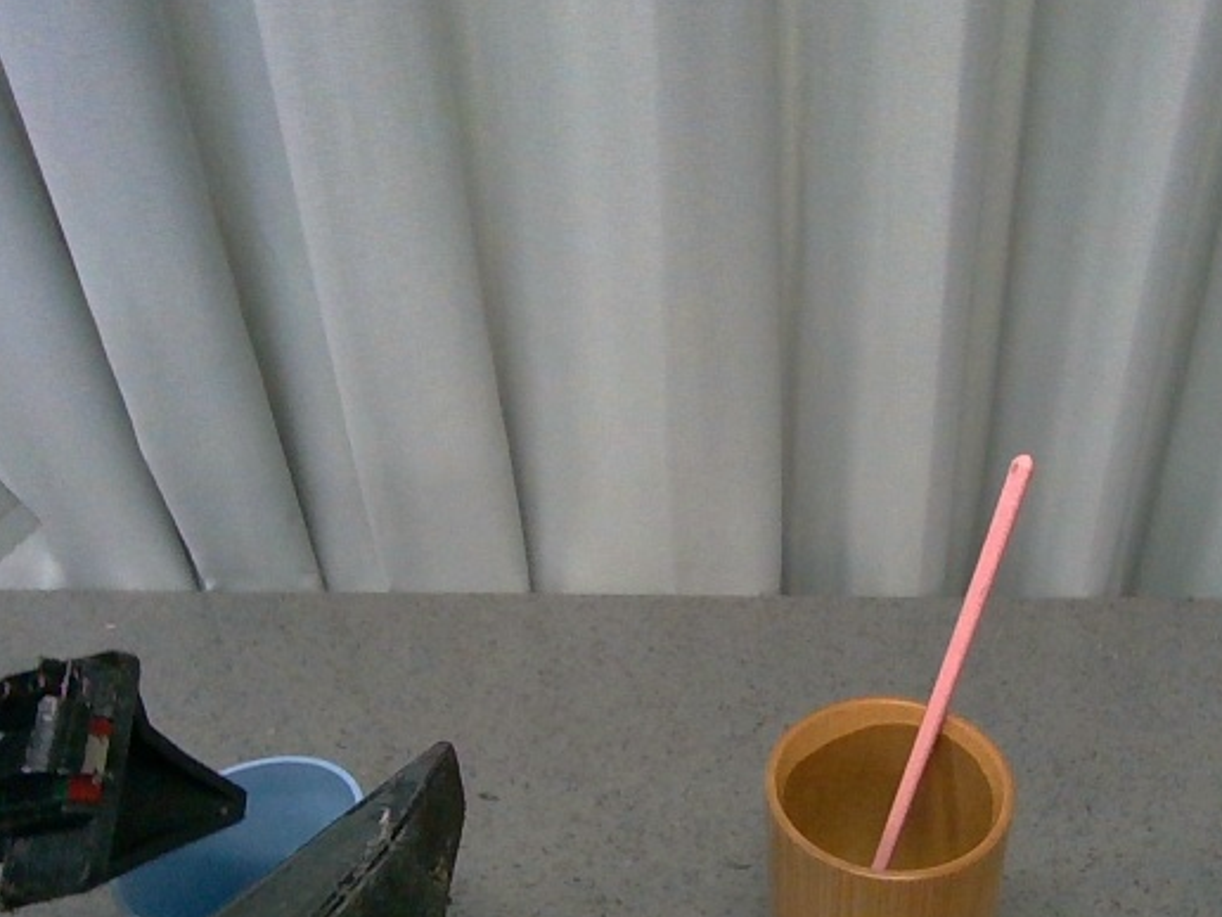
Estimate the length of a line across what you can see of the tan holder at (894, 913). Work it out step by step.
Physical size ≈ 7.1 cm
Opposite edges: (773, 902), (995, 902)
Apparent size = 995 − 773 = 222 px
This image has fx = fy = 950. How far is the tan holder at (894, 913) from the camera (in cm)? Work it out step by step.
Depth = focal length × physical size ÷ apparent size = 950 × 7.1 ÷ 222 = 30.4 cm
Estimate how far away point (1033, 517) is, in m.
0.639
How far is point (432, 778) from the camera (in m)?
0.091
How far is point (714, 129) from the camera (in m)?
0.485
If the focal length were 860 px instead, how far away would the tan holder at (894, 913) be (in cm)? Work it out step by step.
Depth = focal length × physical size ÷ apparent size = 860 × 7.1 ÷ 222 = 27.5 cm
